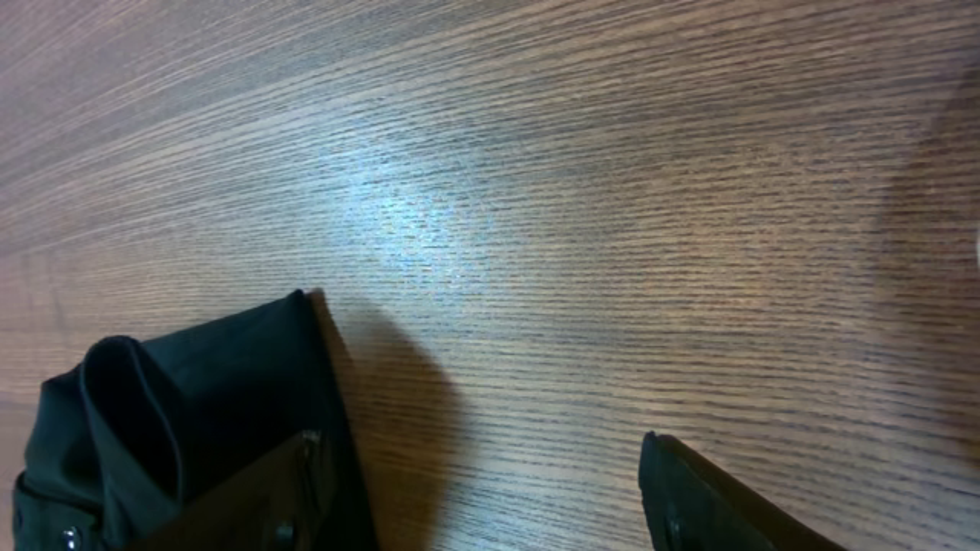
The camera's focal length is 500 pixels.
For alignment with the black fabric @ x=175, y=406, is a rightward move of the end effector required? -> no
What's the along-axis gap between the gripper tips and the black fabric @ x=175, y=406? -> 6.8 cm ahead.
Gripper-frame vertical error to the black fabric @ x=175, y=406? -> You'd move 4.5 cm down.
